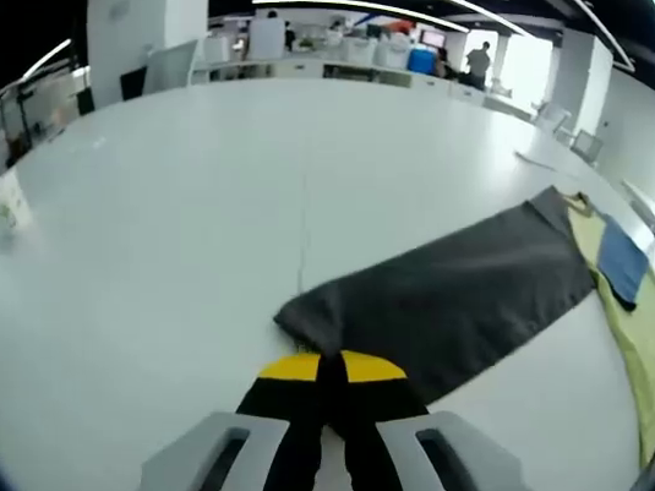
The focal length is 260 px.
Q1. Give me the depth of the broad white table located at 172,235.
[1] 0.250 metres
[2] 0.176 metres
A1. 2

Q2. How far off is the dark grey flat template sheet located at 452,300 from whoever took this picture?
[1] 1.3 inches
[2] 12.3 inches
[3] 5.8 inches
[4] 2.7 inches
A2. 3

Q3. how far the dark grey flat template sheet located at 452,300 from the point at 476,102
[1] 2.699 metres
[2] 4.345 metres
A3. 1

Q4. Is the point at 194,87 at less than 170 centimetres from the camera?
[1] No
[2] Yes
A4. 2

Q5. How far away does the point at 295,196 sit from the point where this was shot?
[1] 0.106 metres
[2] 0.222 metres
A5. 2

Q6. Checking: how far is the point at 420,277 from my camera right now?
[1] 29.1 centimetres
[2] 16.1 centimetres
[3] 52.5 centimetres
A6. 2

